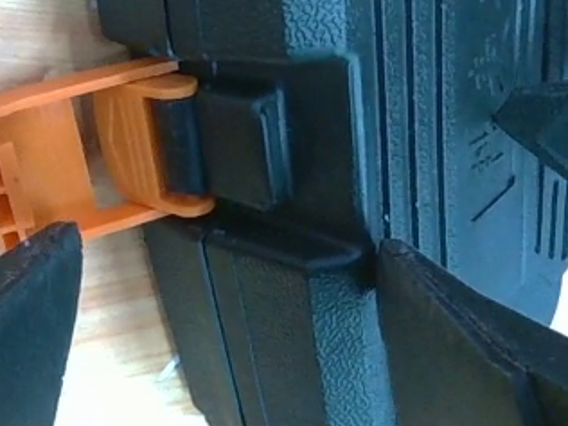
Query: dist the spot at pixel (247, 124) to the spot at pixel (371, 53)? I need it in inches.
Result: 1.1 in.
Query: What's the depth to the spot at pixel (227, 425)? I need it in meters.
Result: 0.202 m.
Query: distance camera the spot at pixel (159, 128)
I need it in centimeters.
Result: 14.9 cm.
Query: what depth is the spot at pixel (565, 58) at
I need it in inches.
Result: 8.1 in.
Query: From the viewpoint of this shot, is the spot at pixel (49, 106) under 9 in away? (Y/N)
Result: Y.
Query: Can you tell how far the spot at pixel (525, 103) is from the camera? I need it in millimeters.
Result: 176 mm.
